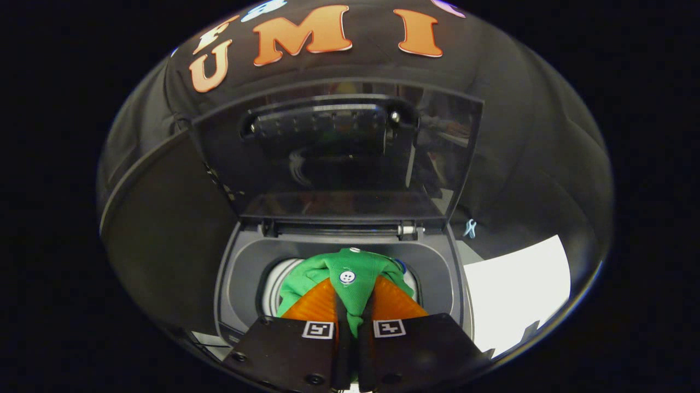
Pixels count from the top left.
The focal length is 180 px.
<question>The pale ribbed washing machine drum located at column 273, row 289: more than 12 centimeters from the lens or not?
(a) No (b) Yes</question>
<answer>(b) Yes</answer>
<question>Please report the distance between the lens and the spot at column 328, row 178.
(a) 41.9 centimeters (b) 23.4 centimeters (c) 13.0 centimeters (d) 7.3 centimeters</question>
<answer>(b) 23.4 centimeters</answer>
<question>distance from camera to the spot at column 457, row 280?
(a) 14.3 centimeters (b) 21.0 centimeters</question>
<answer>(b) 21.0 centimeters</answer>
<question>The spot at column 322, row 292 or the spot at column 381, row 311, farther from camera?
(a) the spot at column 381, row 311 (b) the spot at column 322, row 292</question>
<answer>(b) the spot at column 322, row 292</answer>
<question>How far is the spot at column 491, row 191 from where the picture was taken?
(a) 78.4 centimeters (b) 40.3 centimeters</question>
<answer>(a) 78.4 centimeters</answer>
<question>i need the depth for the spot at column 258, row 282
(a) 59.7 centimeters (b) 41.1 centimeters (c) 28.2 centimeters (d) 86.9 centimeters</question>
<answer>(c) 28.2 centimeters</answer>
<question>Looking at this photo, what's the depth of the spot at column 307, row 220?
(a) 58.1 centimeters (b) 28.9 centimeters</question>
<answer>(b) 28.9 centimeters</answer>
